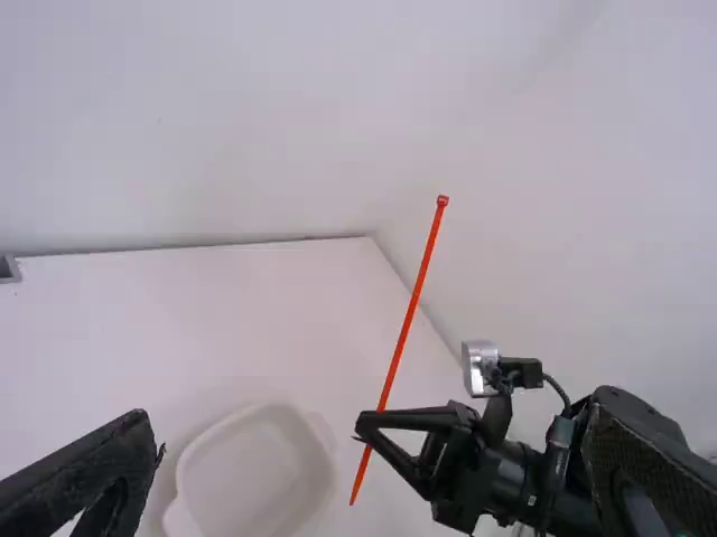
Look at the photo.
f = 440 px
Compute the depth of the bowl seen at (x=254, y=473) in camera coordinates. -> 504mm
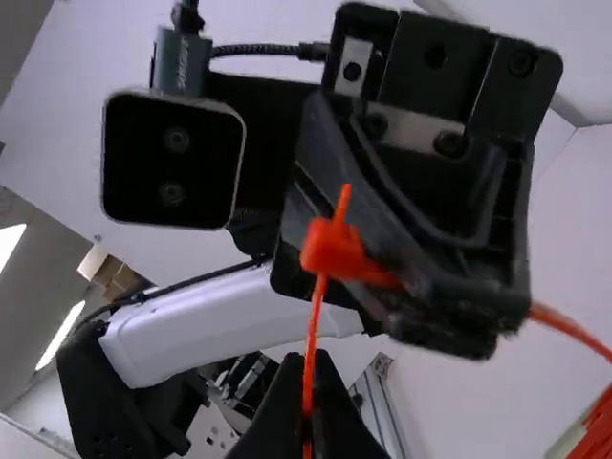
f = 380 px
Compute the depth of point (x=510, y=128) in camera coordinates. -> 107mm
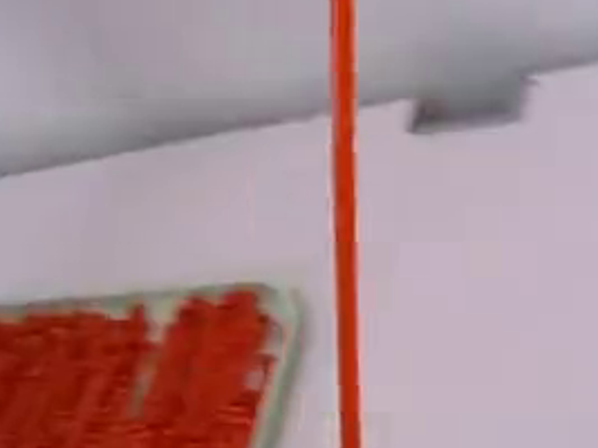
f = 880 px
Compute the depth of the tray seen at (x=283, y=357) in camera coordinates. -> 409mm
